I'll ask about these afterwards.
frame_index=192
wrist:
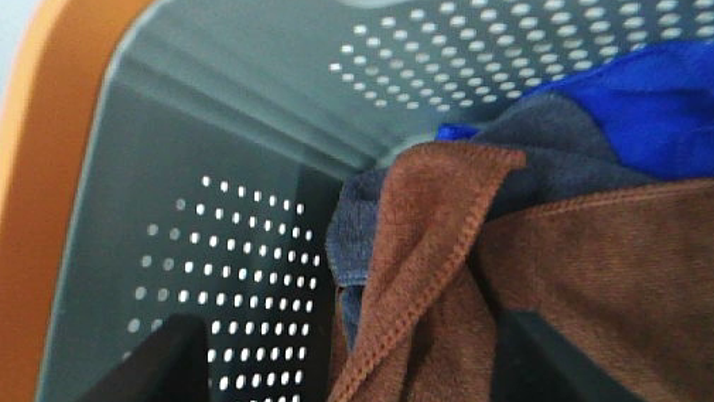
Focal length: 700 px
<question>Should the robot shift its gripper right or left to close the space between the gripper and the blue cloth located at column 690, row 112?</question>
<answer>right</answer>
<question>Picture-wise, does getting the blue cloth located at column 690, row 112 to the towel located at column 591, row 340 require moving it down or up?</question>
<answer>down</answer>
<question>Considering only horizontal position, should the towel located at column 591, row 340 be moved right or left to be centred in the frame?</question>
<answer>left</answer>
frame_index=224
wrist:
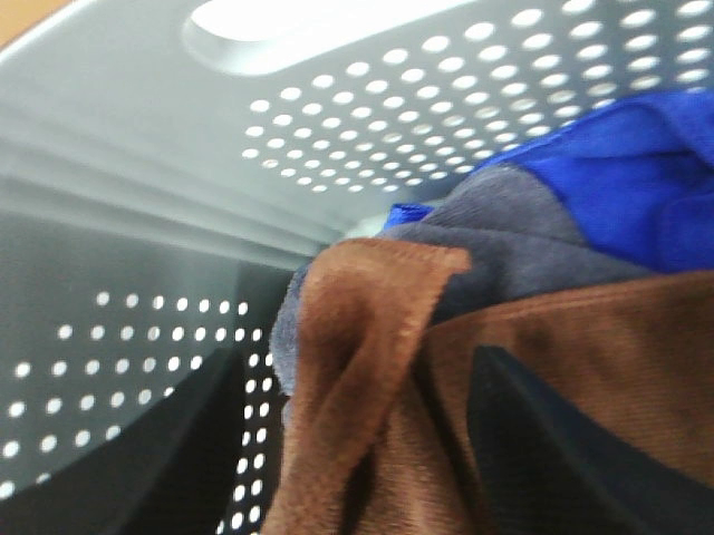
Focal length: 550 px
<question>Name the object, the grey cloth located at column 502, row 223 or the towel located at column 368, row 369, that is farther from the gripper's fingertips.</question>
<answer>grey cloth</answer>
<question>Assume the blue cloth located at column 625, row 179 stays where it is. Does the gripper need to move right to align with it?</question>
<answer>Yes</answer>
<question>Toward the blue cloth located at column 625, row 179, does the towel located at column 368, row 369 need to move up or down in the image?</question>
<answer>up</answer>
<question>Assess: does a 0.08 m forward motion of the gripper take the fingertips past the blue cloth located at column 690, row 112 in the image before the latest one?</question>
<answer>No</answer>
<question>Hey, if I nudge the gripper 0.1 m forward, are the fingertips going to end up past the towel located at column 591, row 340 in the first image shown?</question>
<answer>Yes</answer>
